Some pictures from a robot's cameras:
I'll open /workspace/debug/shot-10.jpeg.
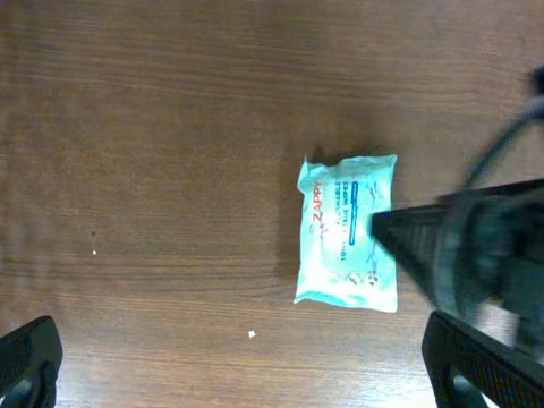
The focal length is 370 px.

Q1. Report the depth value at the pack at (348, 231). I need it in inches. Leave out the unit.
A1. 11.2

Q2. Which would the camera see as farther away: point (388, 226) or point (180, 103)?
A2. point (180, 103)

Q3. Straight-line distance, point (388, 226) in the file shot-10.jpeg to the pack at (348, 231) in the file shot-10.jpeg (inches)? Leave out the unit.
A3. 2.5

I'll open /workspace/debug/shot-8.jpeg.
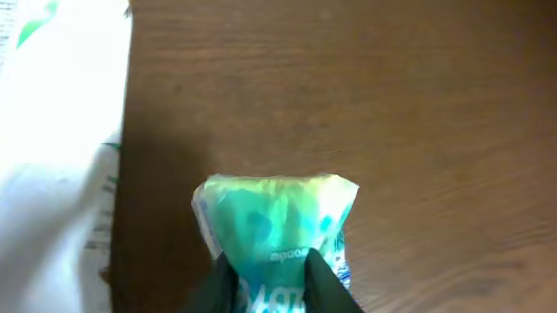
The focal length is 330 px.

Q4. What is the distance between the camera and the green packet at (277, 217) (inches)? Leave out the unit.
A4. 3.3

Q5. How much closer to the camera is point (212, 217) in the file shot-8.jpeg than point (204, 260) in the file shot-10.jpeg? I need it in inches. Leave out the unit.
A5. 8.9

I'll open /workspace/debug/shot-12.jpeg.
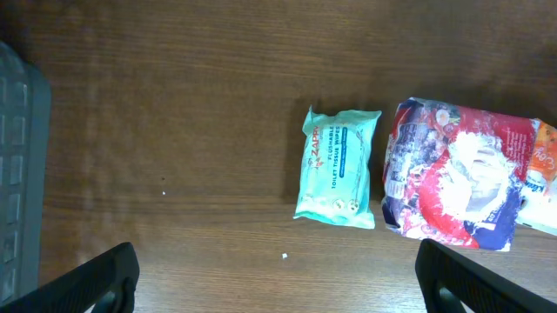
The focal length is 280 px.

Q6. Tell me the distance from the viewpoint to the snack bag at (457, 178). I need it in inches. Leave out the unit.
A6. 10.1

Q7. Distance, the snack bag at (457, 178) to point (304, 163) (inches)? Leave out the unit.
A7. 5.6

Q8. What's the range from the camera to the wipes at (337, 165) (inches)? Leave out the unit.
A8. 11.0

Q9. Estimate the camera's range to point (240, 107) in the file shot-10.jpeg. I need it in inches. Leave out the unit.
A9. 12.4

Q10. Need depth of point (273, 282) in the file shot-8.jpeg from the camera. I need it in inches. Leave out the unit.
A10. 3.2

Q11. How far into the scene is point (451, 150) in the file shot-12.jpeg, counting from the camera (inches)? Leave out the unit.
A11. 10.2

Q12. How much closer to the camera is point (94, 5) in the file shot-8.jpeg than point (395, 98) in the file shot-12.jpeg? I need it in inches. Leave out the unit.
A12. 8.3

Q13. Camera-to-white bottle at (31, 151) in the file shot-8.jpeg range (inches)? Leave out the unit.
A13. 3.6

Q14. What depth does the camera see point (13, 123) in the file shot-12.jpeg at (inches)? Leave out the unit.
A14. 10.3

